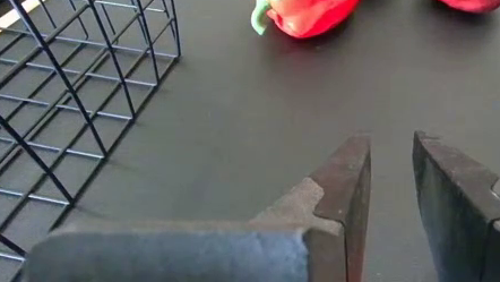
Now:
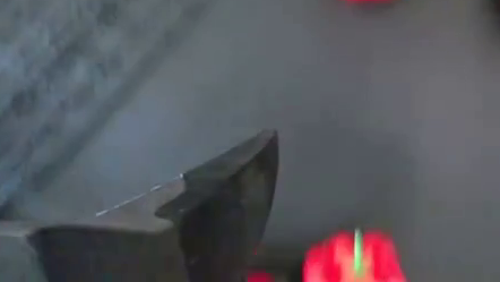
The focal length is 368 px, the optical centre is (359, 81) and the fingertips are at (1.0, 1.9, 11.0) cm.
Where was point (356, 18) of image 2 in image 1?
[309, 60]
